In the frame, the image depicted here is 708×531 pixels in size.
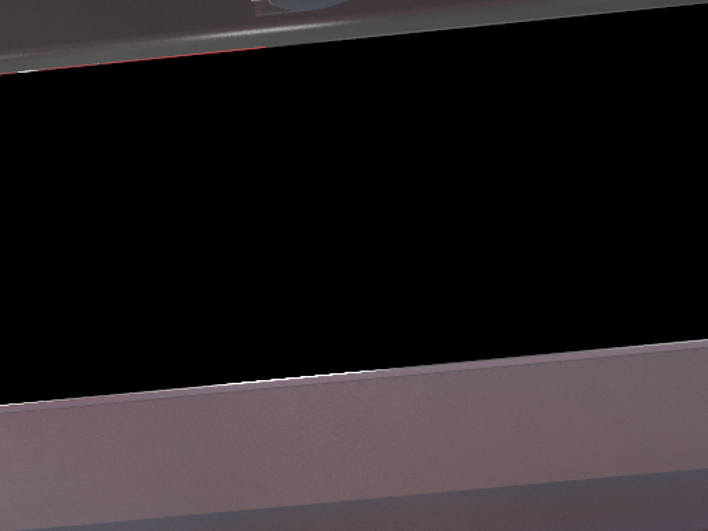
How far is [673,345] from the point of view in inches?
59.2

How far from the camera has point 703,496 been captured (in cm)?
168

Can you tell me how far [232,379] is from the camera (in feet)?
7.56

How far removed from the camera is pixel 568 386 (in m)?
1.50

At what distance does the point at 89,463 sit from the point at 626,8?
935 mm

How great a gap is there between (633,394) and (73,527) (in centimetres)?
78

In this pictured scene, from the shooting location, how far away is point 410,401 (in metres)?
1.50

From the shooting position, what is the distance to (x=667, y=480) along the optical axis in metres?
1.69

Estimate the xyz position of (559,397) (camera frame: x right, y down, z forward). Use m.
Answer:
(0.25, 0.16, 1.50)

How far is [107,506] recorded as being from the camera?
58.8 inches

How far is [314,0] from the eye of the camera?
0.75m

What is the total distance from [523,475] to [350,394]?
0.75ft

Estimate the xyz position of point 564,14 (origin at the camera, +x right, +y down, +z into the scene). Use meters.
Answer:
(0.15, -0.17, 0.84)

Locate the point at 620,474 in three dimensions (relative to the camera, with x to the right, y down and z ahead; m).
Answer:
(0.32, 0.25, 1.49)

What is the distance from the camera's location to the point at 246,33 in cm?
81
